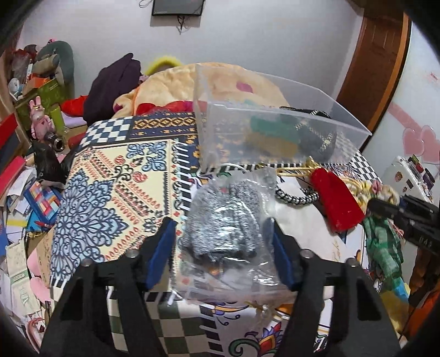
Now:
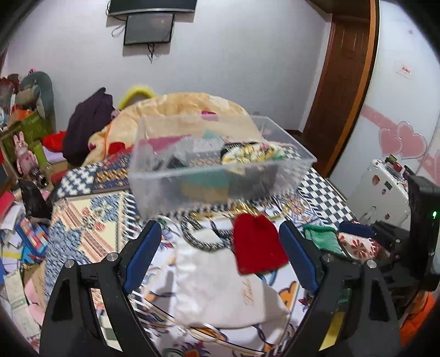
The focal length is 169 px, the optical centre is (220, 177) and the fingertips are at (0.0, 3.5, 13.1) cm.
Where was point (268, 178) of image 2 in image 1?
[332, 142]
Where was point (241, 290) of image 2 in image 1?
[331, 251]
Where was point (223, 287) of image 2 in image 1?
[315, 249]
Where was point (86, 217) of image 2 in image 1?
[120, 167]
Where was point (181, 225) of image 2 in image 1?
[262, 174]
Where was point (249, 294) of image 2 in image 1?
[337, 257]
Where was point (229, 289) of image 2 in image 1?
[320, 251]
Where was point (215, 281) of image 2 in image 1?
[306, 241]
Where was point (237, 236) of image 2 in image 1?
[322, 190]
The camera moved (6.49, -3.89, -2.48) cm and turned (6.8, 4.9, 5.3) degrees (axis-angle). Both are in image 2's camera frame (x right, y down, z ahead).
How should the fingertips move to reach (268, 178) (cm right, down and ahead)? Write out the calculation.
Match in image 1: (332, 142)
Lens distortion: too large to triangulate
Depth ≈ 22.1 cm
Right of the camera = (x − centre x) × depth / focal length = (268 − 220) × 22.1 / 169 = 6.3 cm
Down from the camera = (y − centre y) × depth / focal length = (178 − 177) × 22.1 / 169 = 0.1 cm
Offset = (right, down, depth) − fingertips = (6.3, 0.1, 22.1) − (0.0, 3.5, 13.1) = (6.3, -3.4, 9.0) cm
Would closing now pinch that exact spot? no
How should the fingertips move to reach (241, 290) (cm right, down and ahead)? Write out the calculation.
Match in image 1: (331, 251)
Lens distortion: too large to triangulate
Depth ≈ 12.8 cm
Right of the camera ≈ 1.9 cm
Down from the camera ≈ 10.2 cm
Offset = (right, down, depth) − fingertips = (1.9, 10.2, 12.8) − (0.0, 3.5, 13.1) = (1.9, 6.7, -0.3) cm
Would closing now pinch that exact spot? no
